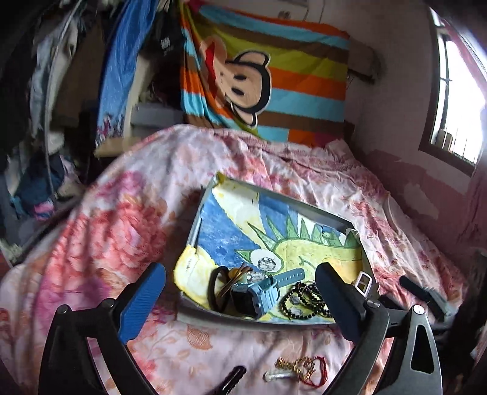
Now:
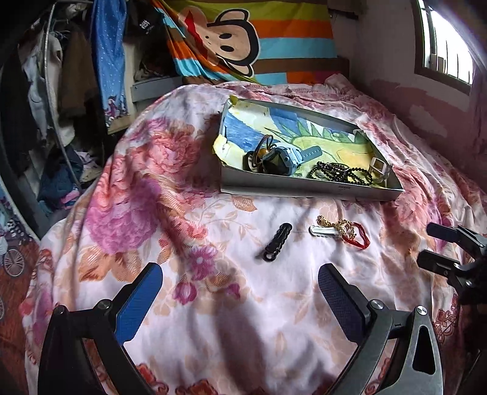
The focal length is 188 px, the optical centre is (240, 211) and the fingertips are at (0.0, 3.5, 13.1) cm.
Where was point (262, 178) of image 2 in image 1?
[225, 317]
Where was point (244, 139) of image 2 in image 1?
[219, 241]
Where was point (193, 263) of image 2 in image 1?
out of view
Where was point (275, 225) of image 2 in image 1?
[229, 367]
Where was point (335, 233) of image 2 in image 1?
[291, 376]
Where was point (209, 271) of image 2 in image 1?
out of view
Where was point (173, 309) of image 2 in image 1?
out of view
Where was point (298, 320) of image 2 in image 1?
out of view
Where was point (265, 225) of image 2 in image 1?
[219, 366]
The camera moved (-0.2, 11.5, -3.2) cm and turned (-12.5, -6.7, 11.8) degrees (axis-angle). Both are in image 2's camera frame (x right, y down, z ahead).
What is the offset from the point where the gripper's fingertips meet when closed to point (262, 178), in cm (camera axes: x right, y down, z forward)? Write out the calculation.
Same point in image 1: (225, 317)
Lens distortion: too large to triangulate
Depth ≈ 23.6 cm
Right of the camera = (x - centre x) × depth / focal length = (262 - 240) × 23.6 / 188 = 2.8 cm
Down from the camera = (y - centre y) × depth / focal length = (178 - 211) × 23.6 / 188 = -4.1 cm
Offset = (right, down, depth) - fingertips = (2.8, -4.1, 23.6) - (0.0, 3.5, 13.1) = (2.8, -7.6, 10.5) cm
Between the fingers? no
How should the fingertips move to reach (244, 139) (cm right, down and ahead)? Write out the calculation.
Same point in image 1: (219, 241)
Lens distortion: too large to triangulate
Depth ≈ 31.7 cm
Right of the camera ≈ 0.6 cm
Down from the camera ≈ -13.0 cm
Offset = (right, down, depth) - fingertips = (0.6, -13.0, 31.7) - (0.0, 3.5, 13.1) = (0.6, -16.5, 18.6) cm
Between the fingers? no
